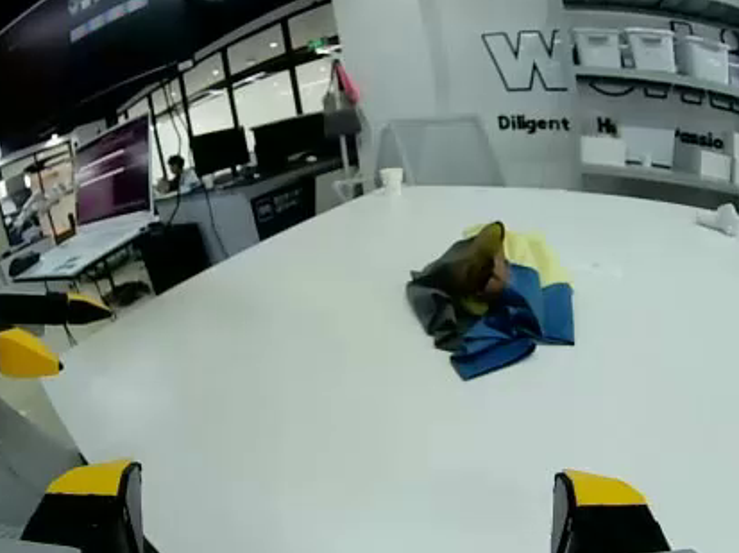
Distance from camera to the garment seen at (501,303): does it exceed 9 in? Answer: Yes.
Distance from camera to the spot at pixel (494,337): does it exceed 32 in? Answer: No.
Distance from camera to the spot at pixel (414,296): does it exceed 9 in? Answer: Yes.
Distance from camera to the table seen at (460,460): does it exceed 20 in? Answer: No.
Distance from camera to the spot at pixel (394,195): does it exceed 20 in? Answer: Yes.
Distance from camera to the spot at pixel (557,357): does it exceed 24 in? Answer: No.
